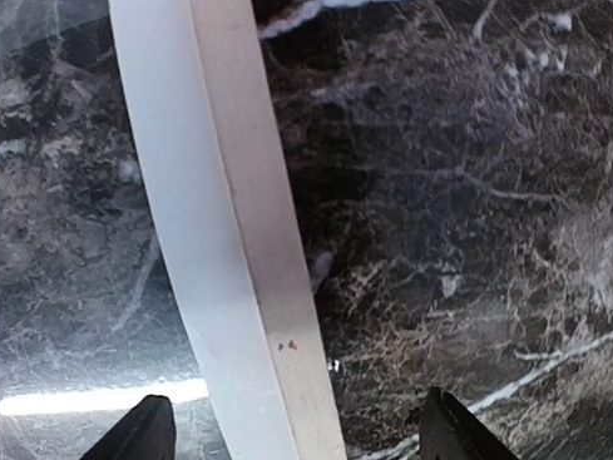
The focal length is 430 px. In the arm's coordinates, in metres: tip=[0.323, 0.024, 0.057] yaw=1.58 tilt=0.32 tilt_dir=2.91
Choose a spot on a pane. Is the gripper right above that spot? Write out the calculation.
Pane: at (40, 296)
Where the gripper would land: (290, 368)
Gap right in the picture ≈ -0.086 m
Gap up in the picture ≈ 0.014 m
Picture right, in the arm's axes = (cos(yaw), sin(yaw)) = (cos(1.58), sin(1.58)) = (-0.009, 1.000)
Picture up, in the arm's axes = (-sin(yaw), cos(yaw)) = (-1.000, -0.009)
Move = gap right × picture right + gap up × picture up = -0.086 × (-0.009, 1.000) + 0.014 × (-1.000, -0.009) = (-0.013, -0.086) m
New position = tip + move = (0.323, 0.024) + (-0.013, -0.086) = (0.310, -0.062) m
Length of the move = √((-0.013)² + (-0.086)²) = 0.087 m
Lined up (within 0.02 m)? 0.087 ≥ 0.02, so no
